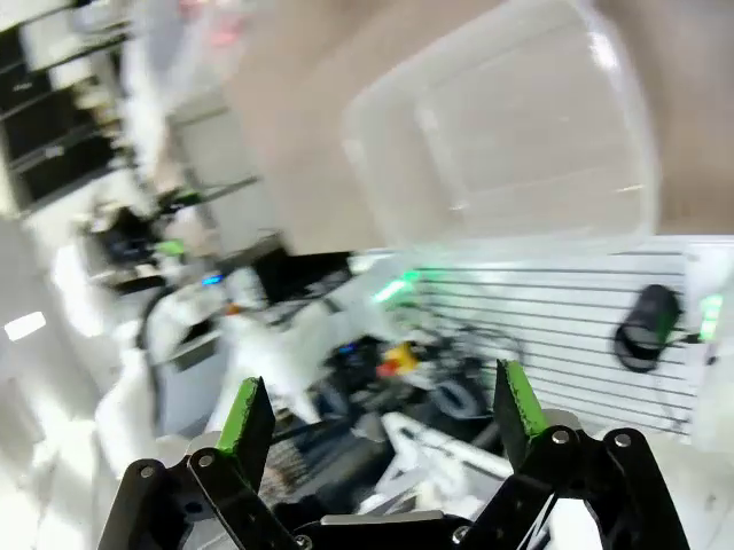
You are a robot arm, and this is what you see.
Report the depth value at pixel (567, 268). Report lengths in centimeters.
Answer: Somewhere near 60.6 cm.
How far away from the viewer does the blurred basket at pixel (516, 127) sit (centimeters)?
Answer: Maybe 40.6 cm.
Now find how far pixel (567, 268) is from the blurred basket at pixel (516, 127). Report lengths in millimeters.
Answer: 291 mm or so.
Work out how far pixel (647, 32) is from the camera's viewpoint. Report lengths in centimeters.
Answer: Approximately 24.4 cm.
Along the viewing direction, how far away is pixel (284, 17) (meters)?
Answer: Maybe 0.610 m.
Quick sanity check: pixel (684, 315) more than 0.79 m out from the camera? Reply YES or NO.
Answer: NO
